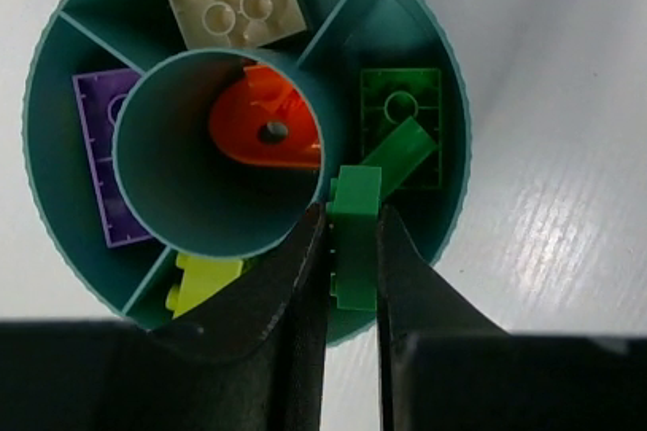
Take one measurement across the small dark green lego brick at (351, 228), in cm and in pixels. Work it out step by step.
Physical size ≈ 3.3 cm
Edges: (348, 308), (355, 165)
Size in the image = √((355 - 348)² + (308 - 165)²) = 143 px
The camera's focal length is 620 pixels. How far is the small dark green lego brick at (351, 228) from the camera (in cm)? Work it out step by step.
Depth = focal length · physical size / size in the image = 620 · 3.3 / 143 = 14.3 cm
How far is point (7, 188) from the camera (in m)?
0.309
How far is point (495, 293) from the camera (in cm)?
30.0
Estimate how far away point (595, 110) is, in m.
0.285
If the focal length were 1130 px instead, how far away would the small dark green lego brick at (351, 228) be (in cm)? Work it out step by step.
Depth = focal length · physical size / size in the image = 1130 · 3.3 / 143 = 26.1 cm
